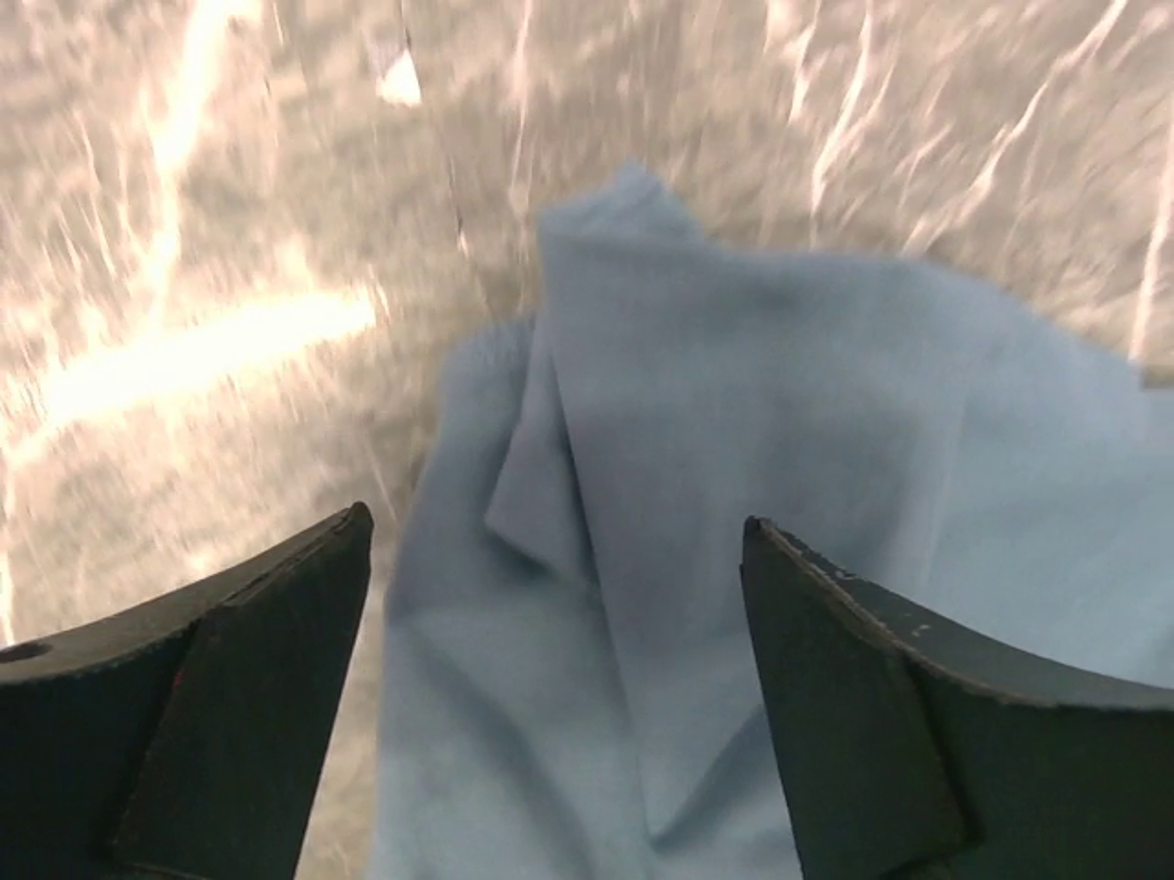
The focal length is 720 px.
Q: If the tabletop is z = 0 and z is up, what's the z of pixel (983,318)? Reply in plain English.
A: Relative to the tabletop, the height of pixel (983,318) is 3cm.
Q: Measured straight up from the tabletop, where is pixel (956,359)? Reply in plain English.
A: Relative to the tabletop, the height of pixel (956,359) is 3cm.
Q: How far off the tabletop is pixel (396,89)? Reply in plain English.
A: Measured up from the tabletop, pixel (396,89) is at 0cm.
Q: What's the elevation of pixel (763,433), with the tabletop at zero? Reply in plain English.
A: Relative to the tabletop, the height of pixel (763,433) is 3cm.
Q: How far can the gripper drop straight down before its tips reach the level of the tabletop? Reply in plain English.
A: The tool tip's height over the tabletop is 3cm.
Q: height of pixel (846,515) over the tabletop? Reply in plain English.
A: Relative to the tabletop, the height of pixel (846,515) is 3cm.
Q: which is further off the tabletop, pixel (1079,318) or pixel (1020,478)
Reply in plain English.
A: Of pixel (1079,318) and pixel (1020,478), pixel (1020,478) is higher.
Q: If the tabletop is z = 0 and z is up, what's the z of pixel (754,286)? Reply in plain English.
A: Measured up from the tabletop, pixel (754,286) is at 3cm.
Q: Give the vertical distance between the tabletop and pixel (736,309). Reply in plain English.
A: Pixel (736,309) is 3cm above the tabletop.
